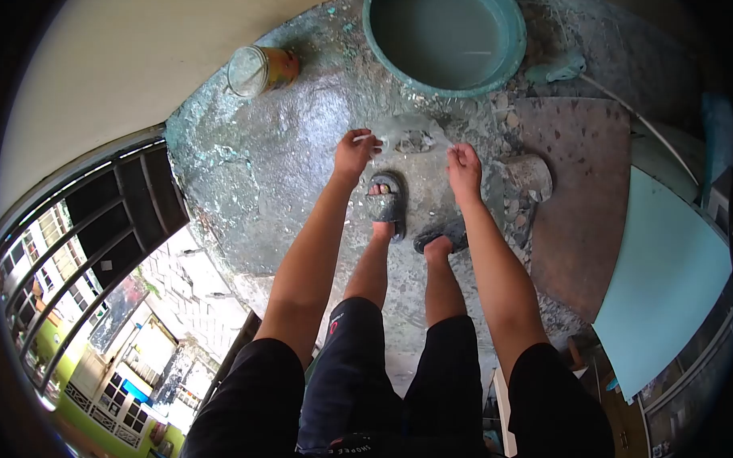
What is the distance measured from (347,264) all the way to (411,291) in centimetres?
33.9

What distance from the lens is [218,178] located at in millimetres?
1168

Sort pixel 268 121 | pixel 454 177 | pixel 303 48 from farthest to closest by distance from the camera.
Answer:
pixel 268 121, pixel 303 48, pixel 454 177

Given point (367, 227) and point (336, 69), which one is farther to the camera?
point (367, 227)

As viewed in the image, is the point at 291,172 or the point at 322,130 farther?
the point at 291,172

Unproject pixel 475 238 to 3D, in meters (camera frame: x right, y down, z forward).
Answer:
(0.191, 0.017, 0.405)

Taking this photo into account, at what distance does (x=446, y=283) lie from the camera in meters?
0.743

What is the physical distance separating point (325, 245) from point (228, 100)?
95.2cm

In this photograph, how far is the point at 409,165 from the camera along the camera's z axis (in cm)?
82.5

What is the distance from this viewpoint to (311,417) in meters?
0.368

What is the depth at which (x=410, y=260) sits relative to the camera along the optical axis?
1068mm

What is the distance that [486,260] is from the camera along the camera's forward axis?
37.6 centimetres

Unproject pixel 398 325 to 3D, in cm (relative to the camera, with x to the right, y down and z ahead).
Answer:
(18.4, 55.6, 134.0)

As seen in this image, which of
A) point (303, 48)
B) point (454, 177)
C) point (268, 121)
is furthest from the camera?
point (268, 121)

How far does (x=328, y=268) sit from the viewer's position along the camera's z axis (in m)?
0.384

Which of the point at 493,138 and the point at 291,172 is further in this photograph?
the point at 291,172

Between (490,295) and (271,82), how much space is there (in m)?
0.809

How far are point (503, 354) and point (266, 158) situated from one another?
1058mm

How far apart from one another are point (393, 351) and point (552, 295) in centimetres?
104.2

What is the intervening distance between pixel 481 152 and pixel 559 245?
0.487 m

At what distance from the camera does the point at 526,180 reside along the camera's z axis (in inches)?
24.33

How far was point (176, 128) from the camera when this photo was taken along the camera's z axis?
1037mm

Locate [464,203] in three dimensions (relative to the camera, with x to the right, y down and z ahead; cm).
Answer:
(18.0, -4.6, 43.0)
